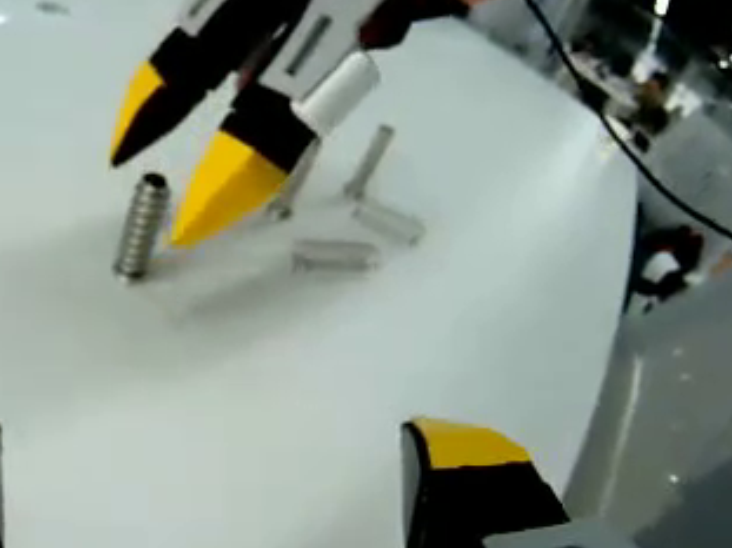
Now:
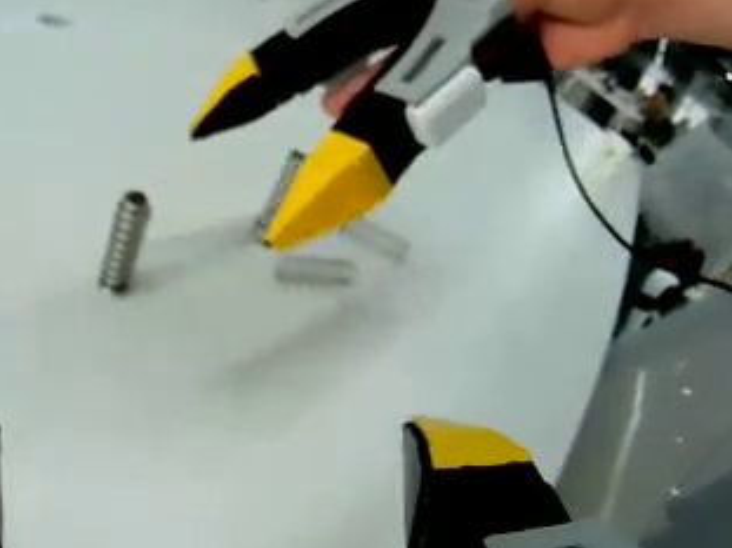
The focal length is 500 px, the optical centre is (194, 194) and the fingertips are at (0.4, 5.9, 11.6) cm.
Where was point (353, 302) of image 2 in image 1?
[369, 287]
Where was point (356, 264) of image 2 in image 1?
[378, 248]
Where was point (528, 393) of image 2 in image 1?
[538, 378]
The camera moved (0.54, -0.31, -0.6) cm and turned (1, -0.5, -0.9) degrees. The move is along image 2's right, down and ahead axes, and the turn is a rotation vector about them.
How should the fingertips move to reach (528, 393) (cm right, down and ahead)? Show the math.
Same point in image 1: (538, 378)
Lens distortion: too large to triangulate
Depth ~ 25.4 cm
Right of the camera ~ 21.8 cm
Down from the camera ~ 13.0 cm
Offset = (right, down, depth) - fingertips = (21.8, 13.0, 25.4) - (0.4, 5.9, 11.6) = (21.4, 7.1, 13.8) cm
Is that point where the fingertips would close? no
